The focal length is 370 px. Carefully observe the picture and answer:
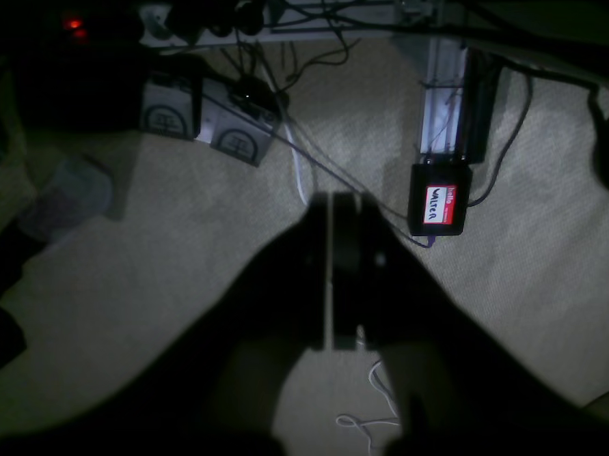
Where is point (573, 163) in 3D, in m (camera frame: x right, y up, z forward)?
(0.459, 0.111, 0.591)

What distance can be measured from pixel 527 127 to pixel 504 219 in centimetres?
16.9

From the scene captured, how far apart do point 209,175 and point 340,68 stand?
0.278 meters

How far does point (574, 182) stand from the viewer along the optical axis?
0.605 m

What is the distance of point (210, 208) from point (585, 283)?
74.7 centimetres

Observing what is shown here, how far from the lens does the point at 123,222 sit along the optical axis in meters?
0.720

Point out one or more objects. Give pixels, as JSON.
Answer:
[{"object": "labelled black box", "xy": [439, 205]}]

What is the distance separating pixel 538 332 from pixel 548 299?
0.093 metres

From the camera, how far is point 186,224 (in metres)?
0.705

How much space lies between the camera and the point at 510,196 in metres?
0.631

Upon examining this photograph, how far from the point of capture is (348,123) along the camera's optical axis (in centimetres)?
60.0

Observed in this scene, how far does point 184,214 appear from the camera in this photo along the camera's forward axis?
696 millimetres

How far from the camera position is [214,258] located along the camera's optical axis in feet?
2.414

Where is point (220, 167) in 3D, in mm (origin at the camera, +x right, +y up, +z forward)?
(-139, 102, 645)

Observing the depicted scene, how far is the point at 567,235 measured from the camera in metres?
0.652
